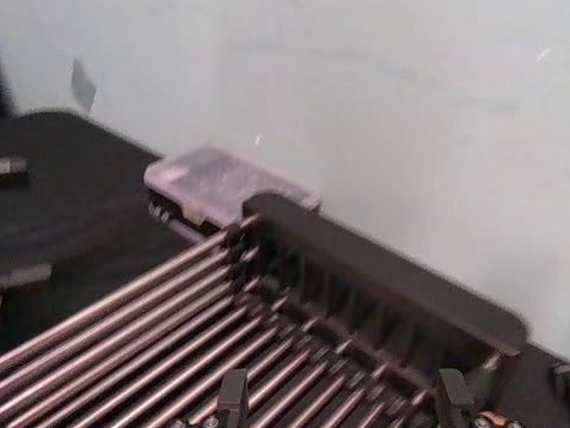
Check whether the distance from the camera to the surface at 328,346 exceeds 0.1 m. yes
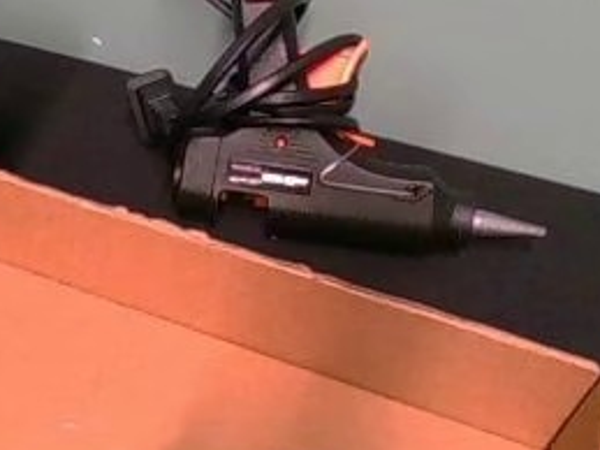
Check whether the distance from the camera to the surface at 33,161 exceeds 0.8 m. no
